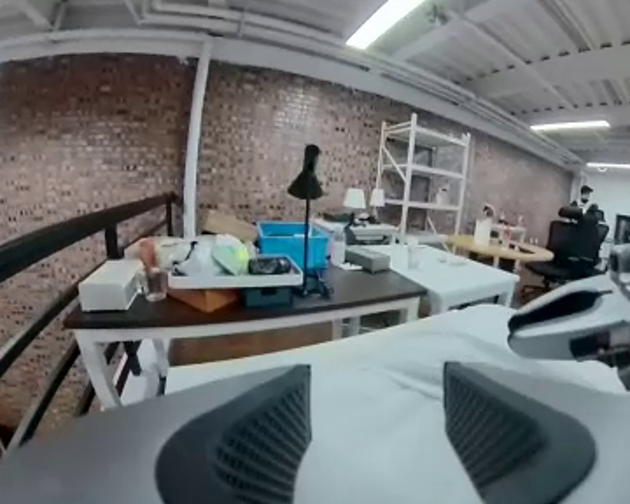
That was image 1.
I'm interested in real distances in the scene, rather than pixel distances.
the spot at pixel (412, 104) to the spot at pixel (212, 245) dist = 133.8 inches
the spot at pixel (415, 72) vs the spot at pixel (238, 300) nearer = the spot at pixel (238, 300)
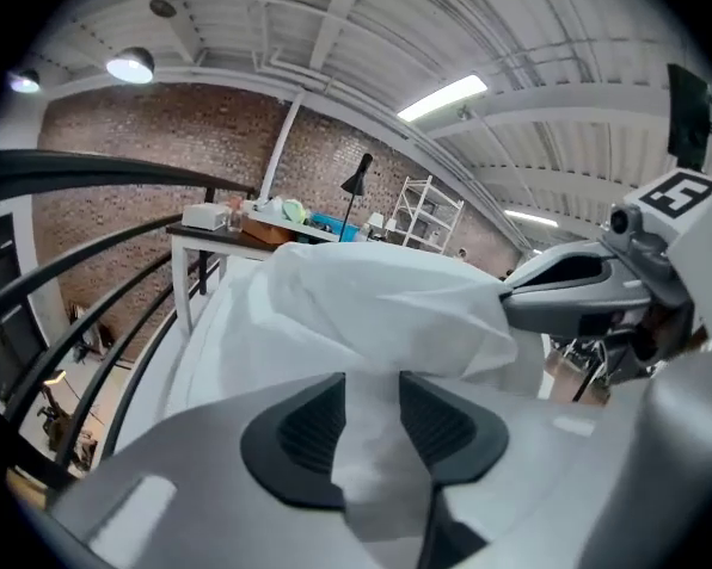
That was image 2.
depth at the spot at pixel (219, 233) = 24.3 inches
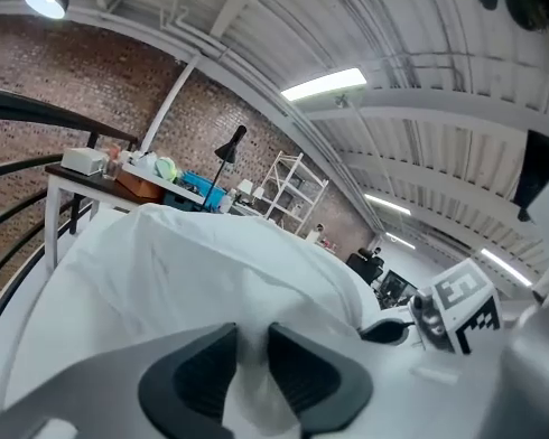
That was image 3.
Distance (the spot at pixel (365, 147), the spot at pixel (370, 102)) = 61.4 inches
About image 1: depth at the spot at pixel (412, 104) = 120.9 inches
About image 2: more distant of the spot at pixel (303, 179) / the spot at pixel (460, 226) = the spot at pixel (460, 226)
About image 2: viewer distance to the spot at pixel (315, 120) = 83.1 inches
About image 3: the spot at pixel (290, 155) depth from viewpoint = 138.5 inches
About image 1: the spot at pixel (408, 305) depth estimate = 38.2 inches
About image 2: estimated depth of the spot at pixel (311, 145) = 89.2 inches
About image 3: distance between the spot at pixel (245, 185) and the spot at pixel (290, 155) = 62.6 inches
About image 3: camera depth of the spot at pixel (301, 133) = 136.0 inches
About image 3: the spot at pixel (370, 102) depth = 73.1 inches
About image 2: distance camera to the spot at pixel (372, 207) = 117.1 inches
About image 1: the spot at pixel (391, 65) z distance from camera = 98.1 inches
